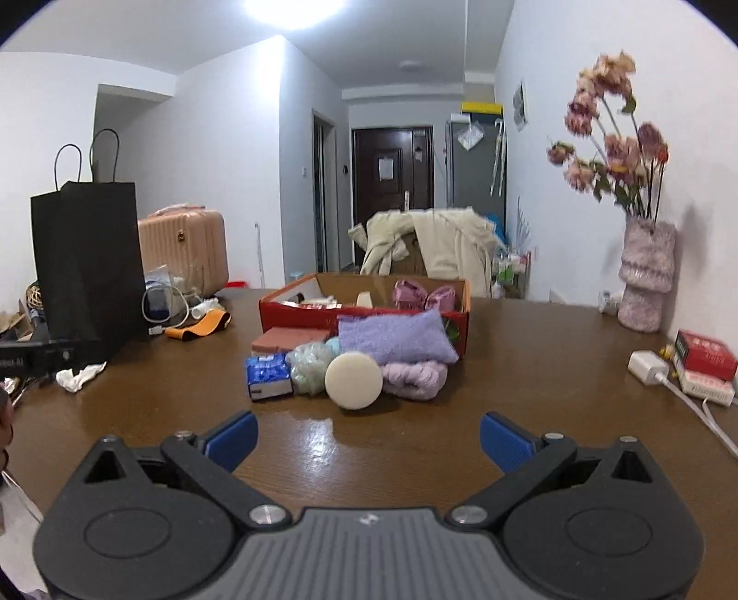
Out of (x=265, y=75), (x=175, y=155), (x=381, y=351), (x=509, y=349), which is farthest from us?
(x=175, y=155)

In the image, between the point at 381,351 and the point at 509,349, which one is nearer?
the point at 381,351

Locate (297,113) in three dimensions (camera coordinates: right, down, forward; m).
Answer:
(-0.750, -2.211, 2.889)

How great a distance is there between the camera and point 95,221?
1.460ft

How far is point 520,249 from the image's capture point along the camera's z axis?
2271 mm

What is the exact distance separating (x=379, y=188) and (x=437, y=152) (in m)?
1.010

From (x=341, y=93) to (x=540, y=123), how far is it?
3.614 metres

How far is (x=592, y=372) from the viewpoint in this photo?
42.8 centimetres

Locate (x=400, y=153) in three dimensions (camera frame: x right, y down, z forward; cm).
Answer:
(41.1, -259.3, 447.5)

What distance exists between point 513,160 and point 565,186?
1371 mm

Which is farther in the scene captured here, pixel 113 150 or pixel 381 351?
pixel 113 150

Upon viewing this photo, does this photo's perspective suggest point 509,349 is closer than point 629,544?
No

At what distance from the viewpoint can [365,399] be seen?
35.7 centimetres

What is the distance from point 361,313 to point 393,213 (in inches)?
37.63

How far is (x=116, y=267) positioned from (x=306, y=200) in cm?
317.0

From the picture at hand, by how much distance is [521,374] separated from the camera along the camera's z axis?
0.436m

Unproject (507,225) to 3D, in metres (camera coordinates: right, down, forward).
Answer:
(1.229, -0.979, 2.838)

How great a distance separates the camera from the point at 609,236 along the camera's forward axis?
867 millimetres

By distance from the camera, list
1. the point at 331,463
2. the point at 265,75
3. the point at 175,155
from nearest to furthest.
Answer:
1. the point at 331,463
2. the point at 265,75
3. the point at 175,155

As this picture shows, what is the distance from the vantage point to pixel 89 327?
0.443 meters

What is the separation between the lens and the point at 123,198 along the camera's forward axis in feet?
1.768

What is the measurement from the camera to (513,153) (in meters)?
2.344

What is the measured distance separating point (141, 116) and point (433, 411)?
4.480 m
